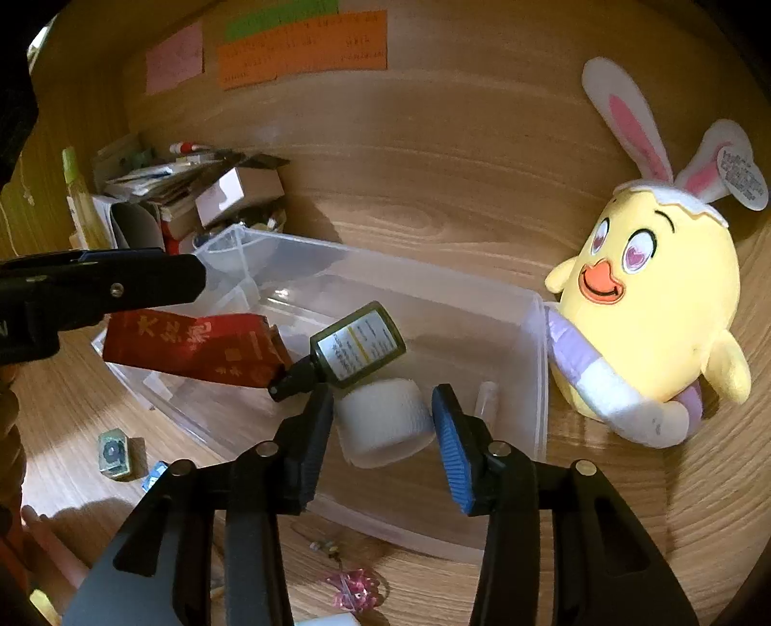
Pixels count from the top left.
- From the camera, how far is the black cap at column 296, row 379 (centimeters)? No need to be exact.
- It's 19 cm away.
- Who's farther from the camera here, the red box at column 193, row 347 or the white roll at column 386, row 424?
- The red box lies farther out.
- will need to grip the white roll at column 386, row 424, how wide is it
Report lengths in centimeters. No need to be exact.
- Something like 4 cm.
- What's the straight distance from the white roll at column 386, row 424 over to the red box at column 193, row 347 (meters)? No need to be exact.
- Estimated: 0.14 m.
